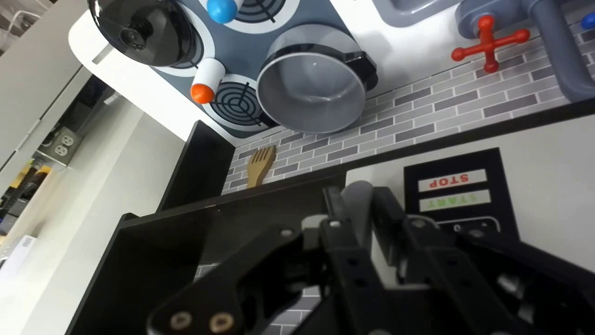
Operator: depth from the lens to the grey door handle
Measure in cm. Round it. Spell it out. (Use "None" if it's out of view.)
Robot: Sixteen centimetres
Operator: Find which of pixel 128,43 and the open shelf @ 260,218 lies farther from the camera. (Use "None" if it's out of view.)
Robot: Pixel 128,43
